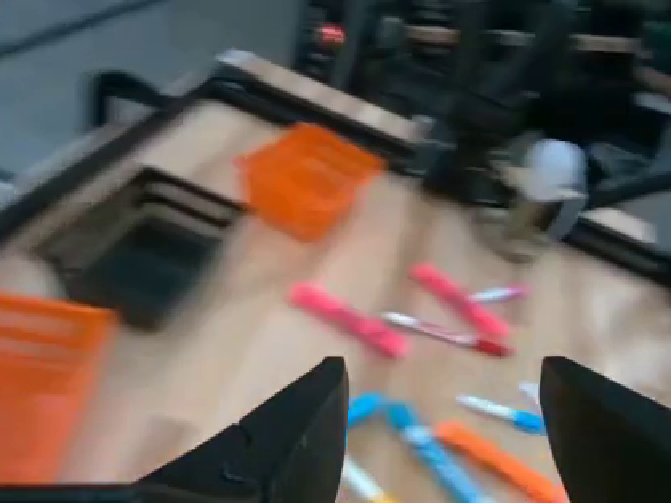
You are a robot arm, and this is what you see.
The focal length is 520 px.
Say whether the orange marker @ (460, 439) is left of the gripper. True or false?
False
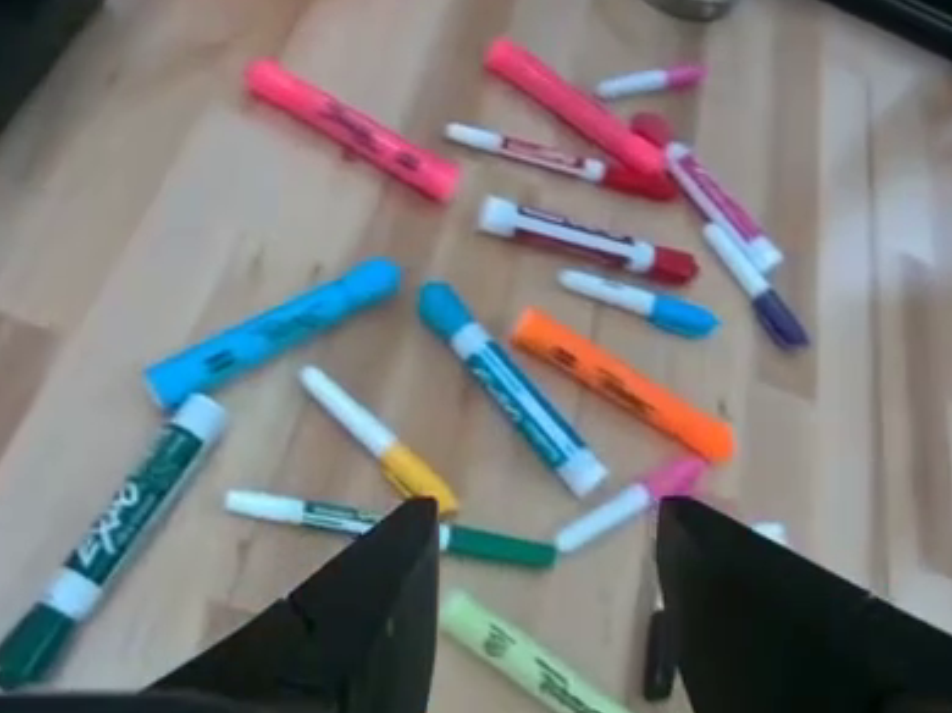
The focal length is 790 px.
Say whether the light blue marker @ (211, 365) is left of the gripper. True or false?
True
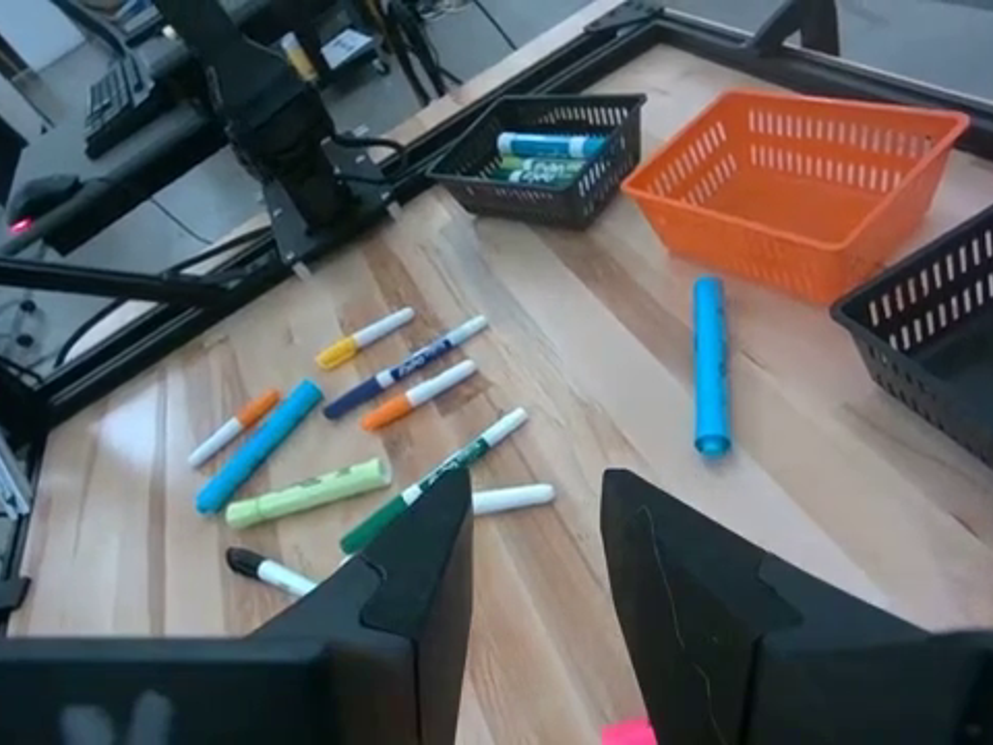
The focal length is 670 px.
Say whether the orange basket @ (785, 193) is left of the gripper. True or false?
False
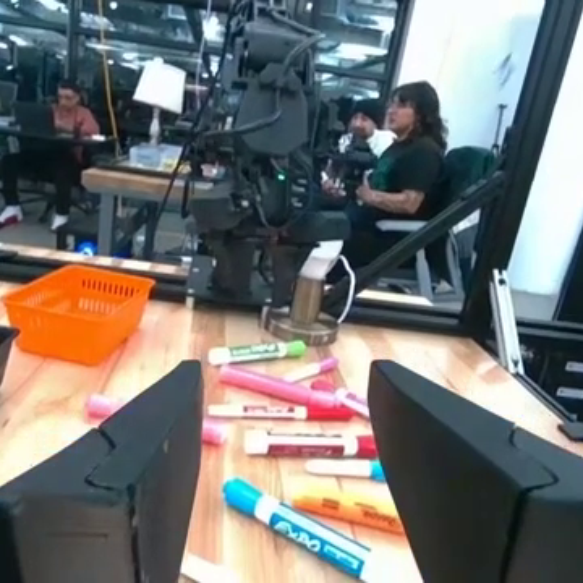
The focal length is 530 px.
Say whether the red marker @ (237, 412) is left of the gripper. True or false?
True
